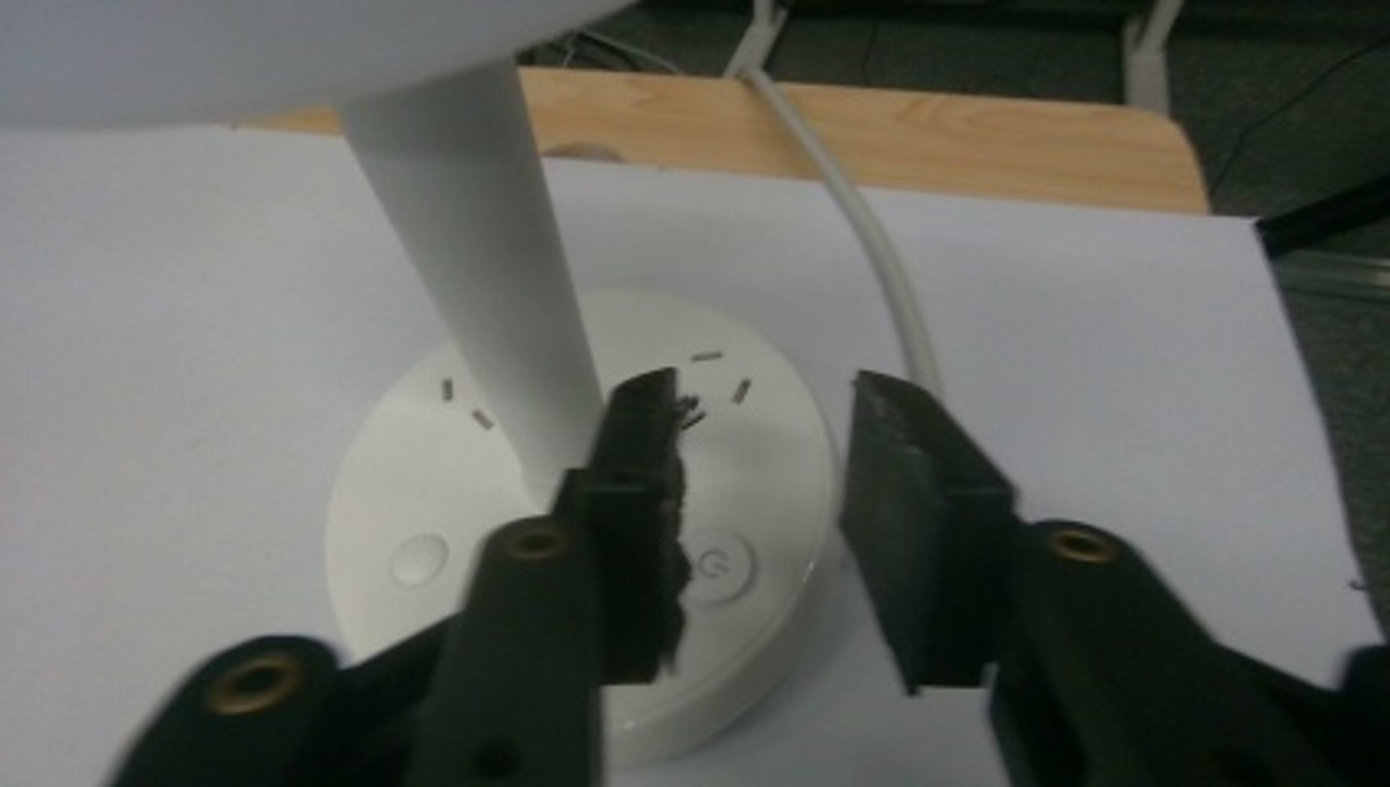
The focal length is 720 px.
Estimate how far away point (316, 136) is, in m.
0.31
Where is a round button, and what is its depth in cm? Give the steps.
Location: (716, 549)
Opposite edges: (717, 529), (717, 601)
Span in the image = 601 − 529 = 72 px
Actual span ≈ 1.5 cm
Depth = focal length × actual span ÷ span in the image = 720 × 1.5 ÷ 72 = 15.0 cm
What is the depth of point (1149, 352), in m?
0.21
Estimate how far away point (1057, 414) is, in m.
0.20
